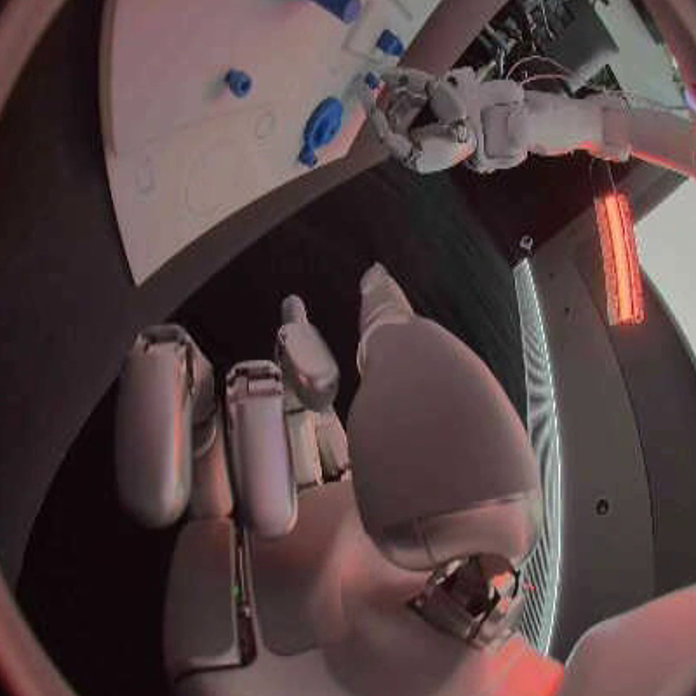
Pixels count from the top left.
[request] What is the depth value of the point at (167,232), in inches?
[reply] 6.3 inches
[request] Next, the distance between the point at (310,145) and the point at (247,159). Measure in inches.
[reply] 3.6 inches
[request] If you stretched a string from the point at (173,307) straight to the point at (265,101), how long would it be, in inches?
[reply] 8.5 inches
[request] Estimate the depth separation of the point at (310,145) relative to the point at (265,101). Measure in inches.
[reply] 3.7 inches
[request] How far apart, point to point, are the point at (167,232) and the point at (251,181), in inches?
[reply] 4.1 inches
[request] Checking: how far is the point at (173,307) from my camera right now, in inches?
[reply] 9.7 inches
